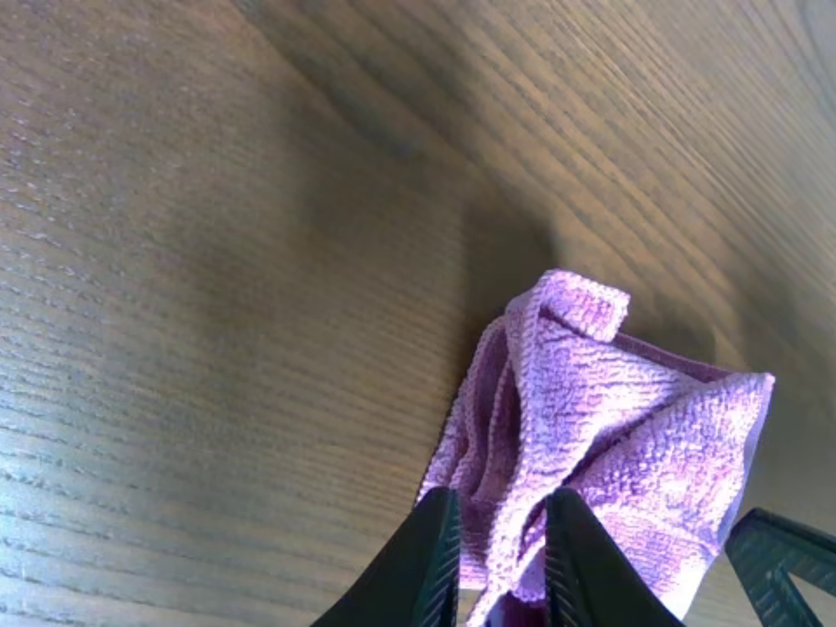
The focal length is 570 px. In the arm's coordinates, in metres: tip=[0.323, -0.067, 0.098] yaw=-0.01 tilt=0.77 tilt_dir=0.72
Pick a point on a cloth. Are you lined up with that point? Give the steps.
Cloth: pixel (587, 411)
Where the gripper would land if it went straight down: (297, 423)
Gap right in the image ≈ 0.069 m
Gap up in the image ≈ 0.007 m
Image right, in the arm's axes = (cos(yaw), sin(yaw)) = (cos(-0.01), sin(-0.01)) = (1.000, -0.010)
Image up, in the arm's axes = (-sin(yaw), cos(yaw)) = (0.010, 1.000)
Move = gap right × image right + gap up × image up = 0.069 × (1.000, -0.010) + 0.007 × (0.010, 1.000) = (0.069, 0.006) m
New position = tip + move = (0.323, -0.067) + (0.069, 0.006) = (0.392, -0.061) m
Distance to move = √(0.069² + 0.006²) = 0.069 m
Lined up (within 0.02 m)? 0.069 ≥ 0.02, so no
